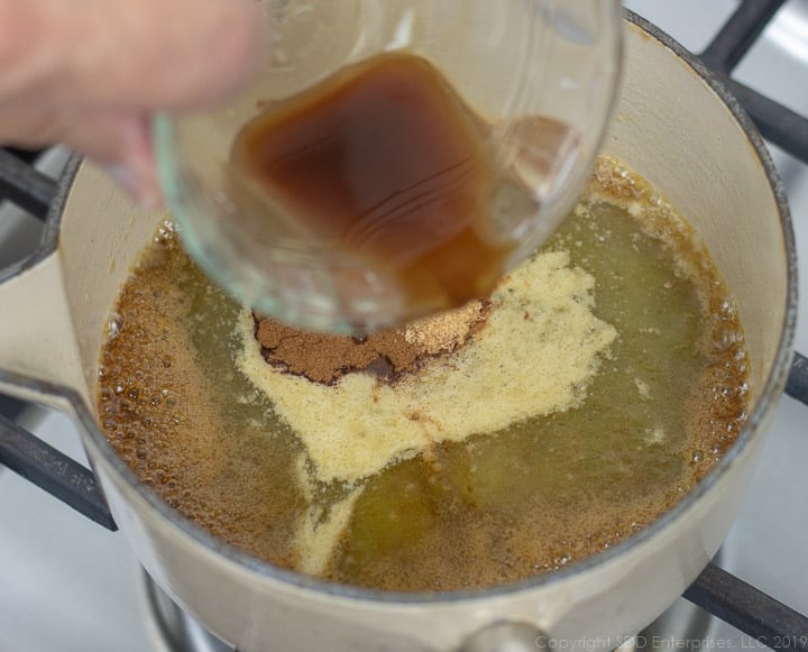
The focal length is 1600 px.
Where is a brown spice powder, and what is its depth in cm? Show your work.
Pixel: (367, 349)
Edges: (264, 356), (484, 324)
Size in the image = √((484 - 264)² + (356 - 324)²) = 222 px
Real size ≈ 5.1 cm
Distance from the camera = focal length × real size / size in the image = 1600 × 5.1 / 222 = 36.8 cm
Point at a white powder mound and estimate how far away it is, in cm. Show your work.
Pixel: (451, 386)
Edges: (300, 433), (609, 326)
Size in the image = √((609 - 300)² + (433 - 326)²) = 327 px
Real size ≈ 7.5 cm
Distance from the camera = focal length × real size / size in the image = 1600 × 7.5 / 327 = 36.7 cm
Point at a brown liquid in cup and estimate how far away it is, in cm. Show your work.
Pixel: (385, 175)
Edges: (286, 101), (502, 269)
Size in the image = √((502 - 286)² + (269 - 101)²) = 274 px
Real size ≈ 5.5 cm
Distance from the camera = focal length × real size / size in the image = 1600 × 5.5 / 274 = 32.1 cm
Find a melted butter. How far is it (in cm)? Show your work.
Pixel: (476, 475)
Edges: (126, 457), (745, 385)
Size in the image = √((745 - 126)² + (457 - 385)²) = 623 px
Real size ≈ 14.0 cm
Distance from the camera = focal length × real size / size in the image = 1600 × 14.0 / 623 = 36.0 cm
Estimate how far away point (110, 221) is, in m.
0.37
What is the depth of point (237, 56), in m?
0.27
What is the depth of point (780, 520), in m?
0.38
